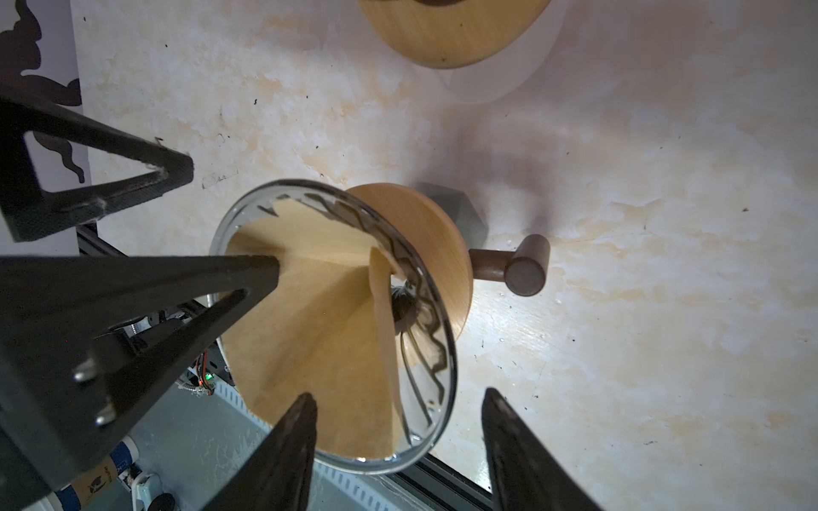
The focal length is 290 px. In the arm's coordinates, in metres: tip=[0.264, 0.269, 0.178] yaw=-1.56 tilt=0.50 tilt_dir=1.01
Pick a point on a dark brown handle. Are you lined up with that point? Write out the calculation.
Dark brown handle: at (518, 268)
Where the gripper would land: (475, 267)
Error right in the picture ≈ 0.033 m
Error up in the picture ≈ 0.028 m
Picture right, in the arm's axes = (cos(yaw), sin(yaw)) = (cos(-1.56), sin(-1.56)) = (0.011, -1.000)
Picture up, in the arm's axes = (-sin(yaw), cos(yaw)) = (1.000, 0.011)
Move = error right · picture right + error up · picture up = 0.033 · (0.011, -1.000) + 0.028 · (1.000, 0.011) = (0.028, -0.033) m
Goal = tip + move = (0.264, 0.269) + (0.028, -0.033) = (0.292, 0.236) m
Length of the move = √(0.028² + (-0.033)²) = 0.043 m
Lined up (within 0.02 m)? 0.043 ≥ 0.02, so no
